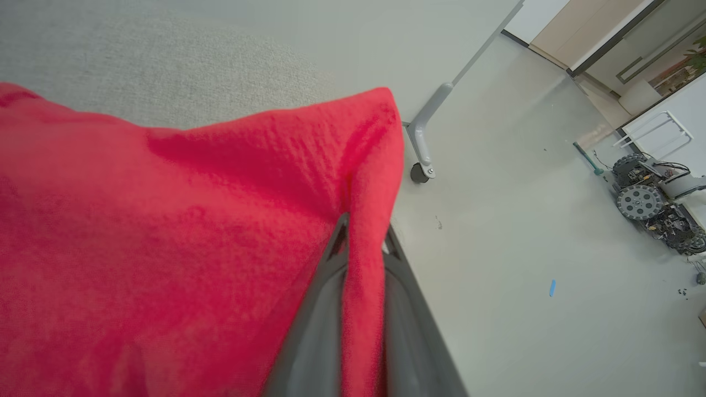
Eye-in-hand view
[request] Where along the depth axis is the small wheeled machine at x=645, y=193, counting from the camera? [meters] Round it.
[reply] ~1.39 m
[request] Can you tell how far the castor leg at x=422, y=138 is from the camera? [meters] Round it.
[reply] ~0.89 m
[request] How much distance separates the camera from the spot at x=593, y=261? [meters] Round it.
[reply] ~1.10 m
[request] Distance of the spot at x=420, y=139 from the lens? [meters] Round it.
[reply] ~0.89 m
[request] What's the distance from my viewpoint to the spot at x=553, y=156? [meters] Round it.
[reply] ~1.47 m
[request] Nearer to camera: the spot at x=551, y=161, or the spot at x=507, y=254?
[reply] The spot at x=507, y=254
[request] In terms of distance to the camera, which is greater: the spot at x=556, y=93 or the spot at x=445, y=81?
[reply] The spot at x=556, y=93
